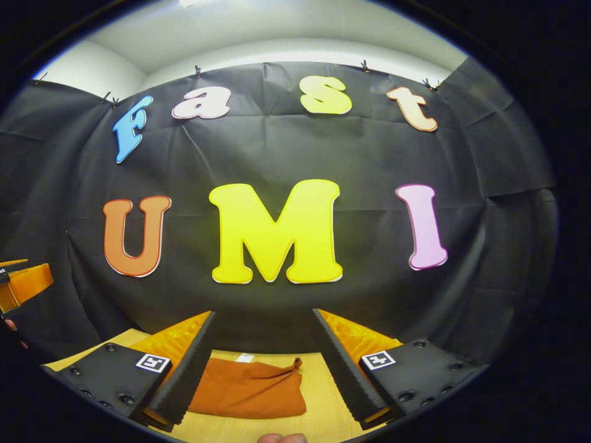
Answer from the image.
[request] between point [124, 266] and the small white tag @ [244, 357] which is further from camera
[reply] the small white tag @ [244, 357]
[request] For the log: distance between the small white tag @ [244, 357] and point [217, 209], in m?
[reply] 0.579 meters
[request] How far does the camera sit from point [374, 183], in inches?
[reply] 21.9 inches
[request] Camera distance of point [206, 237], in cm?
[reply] 49.0 centimeters
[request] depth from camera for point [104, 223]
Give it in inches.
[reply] 17.4 inches
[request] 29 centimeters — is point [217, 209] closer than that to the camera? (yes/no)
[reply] no
